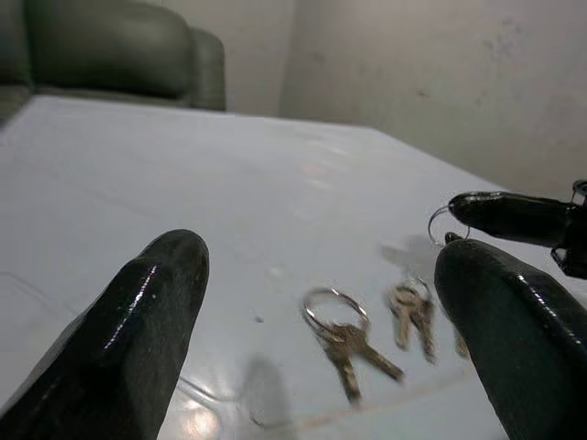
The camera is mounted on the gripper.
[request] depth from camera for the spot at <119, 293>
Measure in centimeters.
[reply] From the lens, the spot at <119, 293> is about 6.7 centimeters away.
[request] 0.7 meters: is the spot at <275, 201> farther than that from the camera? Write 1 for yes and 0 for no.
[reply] 0
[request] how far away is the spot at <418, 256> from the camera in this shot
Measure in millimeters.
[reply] The spot at <418, 256> sits 348 millimeters from the camera.
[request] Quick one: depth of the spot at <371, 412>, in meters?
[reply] From the lens, the spot at <371, 412> is about 0.180 meters away.
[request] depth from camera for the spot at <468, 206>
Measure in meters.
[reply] From where the picture was taken, the spot at <468, 206> is about 0.283 meters away.
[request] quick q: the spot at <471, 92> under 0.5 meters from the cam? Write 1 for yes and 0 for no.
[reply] 0
